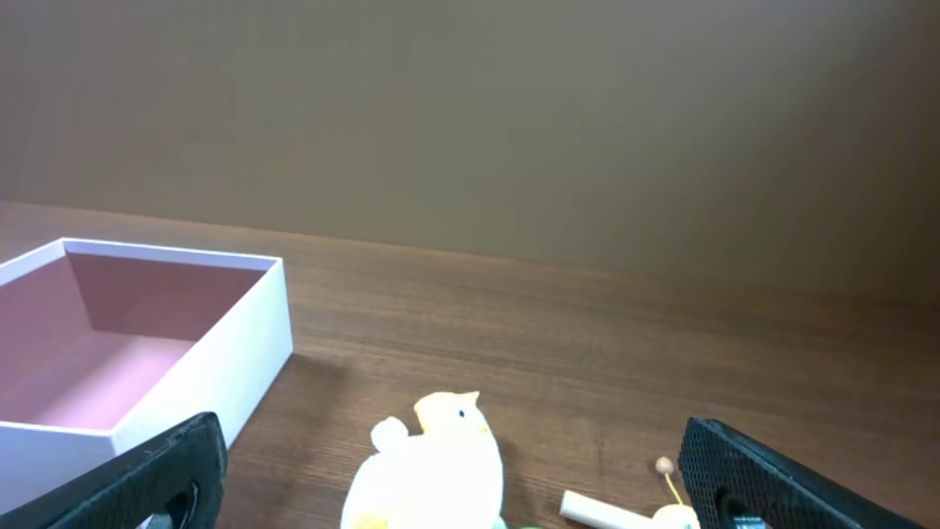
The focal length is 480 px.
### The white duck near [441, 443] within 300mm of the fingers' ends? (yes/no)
Yes.

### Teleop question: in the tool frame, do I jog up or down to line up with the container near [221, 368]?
Shift down.

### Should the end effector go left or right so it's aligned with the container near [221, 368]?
It's left for the container near [221, 368].

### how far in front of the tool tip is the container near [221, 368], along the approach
Approx. 17.1cm.

